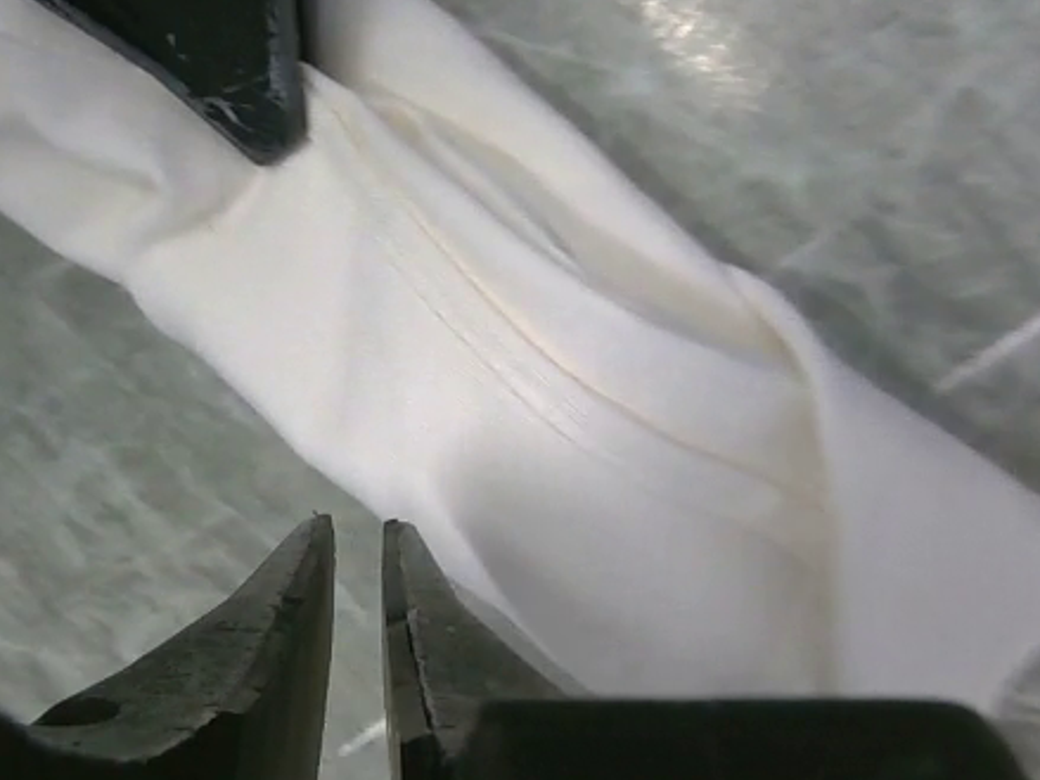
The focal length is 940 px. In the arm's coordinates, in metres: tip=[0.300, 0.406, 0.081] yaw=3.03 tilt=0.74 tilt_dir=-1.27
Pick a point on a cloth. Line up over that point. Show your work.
Cloth: at (472, 325)
Going straight down, the gripper lands at: (451, 468)
Error right in the image ≈ 0.005 m
Error up in the image ≈ 0.030 m
Image right, in the arm's axes = (cos(yaw), sin(yaw)) = (cos(3.03), sin(3.03)) = (-0.994, 0.111)
Image up, in the arm's axes = (-sin(yaw), cos(yaw)) = (-0.111, -0.994)
Move = error right × image right + error up × image up = 0.005 × (-0.994, 0.111) + 0.030 × (-0.111, -0.994) = (-0.008, -0.029) m
New position = tip + move = (0.300, 0.406) + (-0.008, -0.029) = (0.292, 0.377) m
Distance to move = √((-0.008)² + (-0.029)²) = 0.030 m
Lined up to begin with (within 0.02 m)? 0.030 ≥ 0.02, so no
